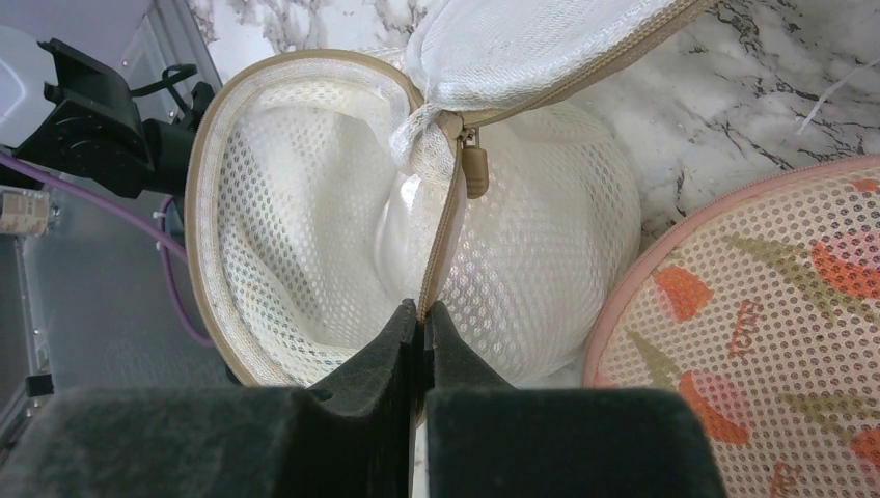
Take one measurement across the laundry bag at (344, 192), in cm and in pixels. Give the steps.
True size ~ 21.3 cm
Opposite edges: (186, 192), (636, 192)
Apparent size = 636 - 186 = 450 px
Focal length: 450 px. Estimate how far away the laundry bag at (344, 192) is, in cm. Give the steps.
Depth = focal length * true size / apparent size = 450 * 21.3 / 450 = 21.3 cm
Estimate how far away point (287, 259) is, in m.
0.214
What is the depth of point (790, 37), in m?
0.194
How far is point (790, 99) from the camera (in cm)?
19.2
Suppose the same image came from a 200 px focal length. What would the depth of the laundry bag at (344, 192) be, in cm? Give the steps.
Depth = focal length * true size / apparent size = 200 * 21.3 / 450 = 9.5 cm
